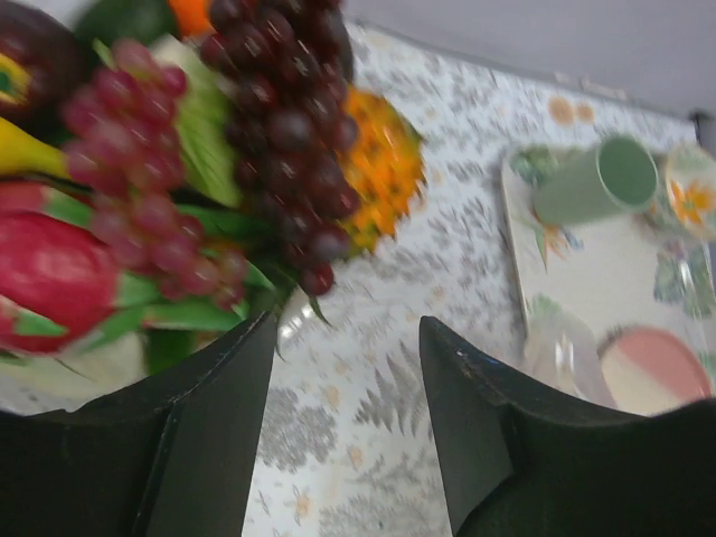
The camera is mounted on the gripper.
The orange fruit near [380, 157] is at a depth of 258 millimetres.
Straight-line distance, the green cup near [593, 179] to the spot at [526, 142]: 136 millimetres.
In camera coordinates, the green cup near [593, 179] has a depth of 414 millimetres.
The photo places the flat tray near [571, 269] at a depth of 511 millimetres.
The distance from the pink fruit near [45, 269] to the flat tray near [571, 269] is 507 millimetres.
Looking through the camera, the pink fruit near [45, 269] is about 200 millimetres away.
